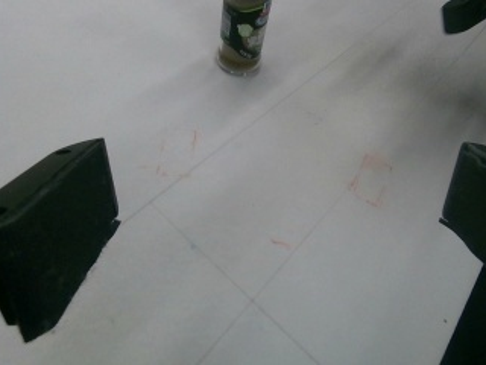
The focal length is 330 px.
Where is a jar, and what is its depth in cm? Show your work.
Location: (242, 37)
Opposite edges: (221, 32), (263, 38)
Size in pixels = sqrt((263 - 221)^2 + (38 - 32)^2) = 42 px
Actual size: about 3.5 cm
Distance = focal length * actual size / size in pixels = 330 * 3.5 / 42 = 27.5 cm
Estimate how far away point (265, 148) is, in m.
0.259
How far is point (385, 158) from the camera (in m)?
0.275
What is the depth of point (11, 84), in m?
0.249
